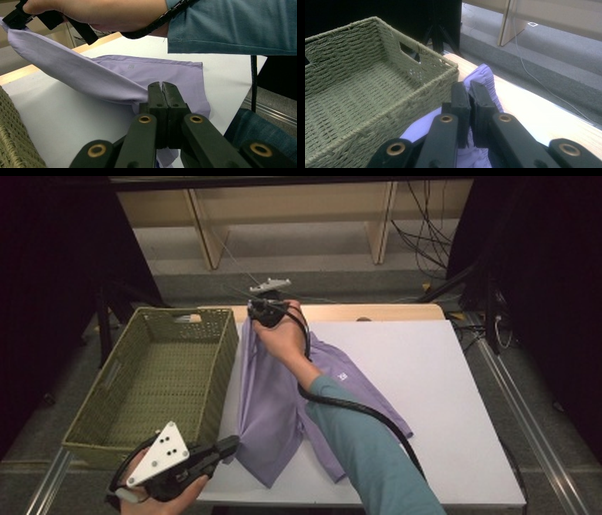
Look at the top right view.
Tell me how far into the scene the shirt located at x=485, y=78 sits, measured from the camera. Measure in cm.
12.3 centimeters.
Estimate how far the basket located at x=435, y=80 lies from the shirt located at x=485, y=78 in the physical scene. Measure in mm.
81 millimeters.
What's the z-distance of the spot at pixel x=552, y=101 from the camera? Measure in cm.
118.8 centimeters.
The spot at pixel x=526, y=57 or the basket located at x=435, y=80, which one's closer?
The basket located at x=435, y=80.
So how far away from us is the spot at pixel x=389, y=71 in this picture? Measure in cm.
38.1 centimeters.
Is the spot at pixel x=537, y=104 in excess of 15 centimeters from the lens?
Yes.
